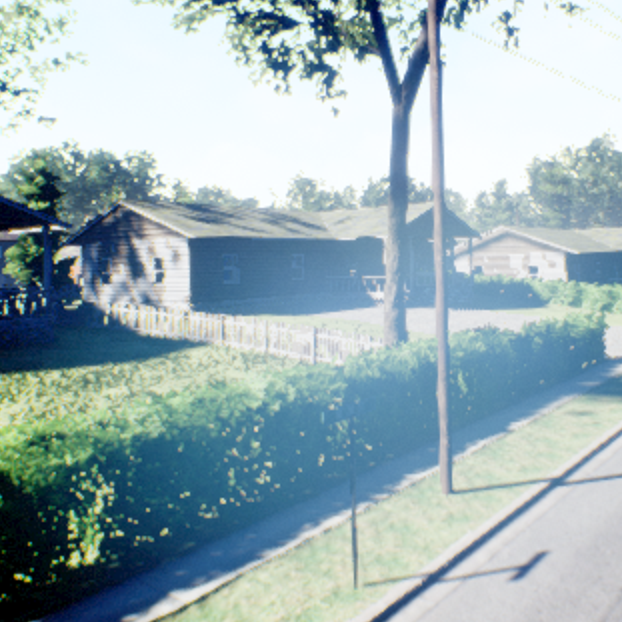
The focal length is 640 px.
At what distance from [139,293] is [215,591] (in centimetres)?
3040

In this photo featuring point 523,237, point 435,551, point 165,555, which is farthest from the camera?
point 523,237

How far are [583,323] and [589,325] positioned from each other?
0.26 m

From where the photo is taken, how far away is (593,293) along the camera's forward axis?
42013mm

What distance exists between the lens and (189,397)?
444 inches

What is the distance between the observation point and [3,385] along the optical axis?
65.2ft

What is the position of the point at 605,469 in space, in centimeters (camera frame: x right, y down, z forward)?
(572, 309, 1179)

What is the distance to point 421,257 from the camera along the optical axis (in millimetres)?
58319

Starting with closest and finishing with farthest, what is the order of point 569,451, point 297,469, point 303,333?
point 297,469
point 569,451
point 303,333

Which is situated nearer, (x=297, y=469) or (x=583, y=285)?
(x=297, y=469)

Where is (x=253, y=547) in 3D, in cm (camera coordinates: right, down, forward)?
(-73, 336, 975)

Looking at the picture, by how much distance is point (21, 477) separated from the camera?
8519mm

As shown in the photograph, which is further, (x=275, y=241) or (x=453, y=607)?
(x=275, y=241)

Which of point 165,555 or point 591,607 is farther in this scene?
point 165,555

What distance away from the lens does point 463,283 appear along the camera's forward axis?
145 ft

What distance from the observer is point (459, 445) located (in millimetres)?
13785

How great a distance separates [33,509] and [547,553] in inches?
260

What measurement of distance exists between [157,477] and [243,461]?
167cm

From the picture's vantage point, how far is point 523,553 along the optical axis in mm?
8828

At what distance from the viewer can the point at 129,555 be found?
10036 millimetres

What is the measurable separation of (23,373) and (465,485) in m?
14.8

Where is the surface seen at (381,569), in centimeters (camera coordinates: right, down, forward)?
(99, 338, 861)

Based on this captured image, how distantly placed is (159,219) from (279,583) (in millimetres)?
28366
